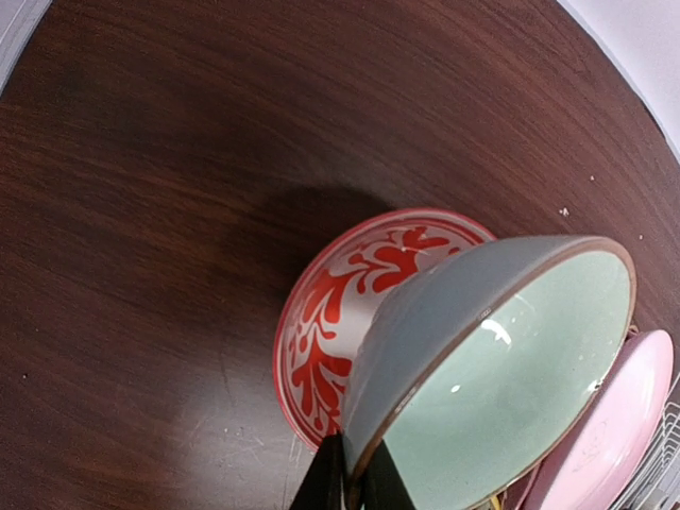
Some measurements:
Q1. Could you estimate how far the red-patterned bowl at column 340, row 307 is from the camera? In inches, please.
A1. 7 in

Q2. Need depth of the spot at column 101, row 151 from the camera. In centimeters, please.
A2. 14 cm

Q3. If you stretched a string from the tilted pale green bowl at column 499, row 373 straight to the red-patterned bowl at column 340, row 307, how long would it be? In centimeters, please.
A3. 8 cm

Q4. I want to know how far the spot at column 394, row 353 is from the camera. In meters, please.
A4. 0.08 m

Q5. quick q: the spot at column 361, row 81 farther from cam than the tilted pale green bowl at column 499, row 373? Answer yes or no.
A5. Yes

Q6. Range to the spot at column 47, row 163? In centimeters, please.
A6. 13 cm

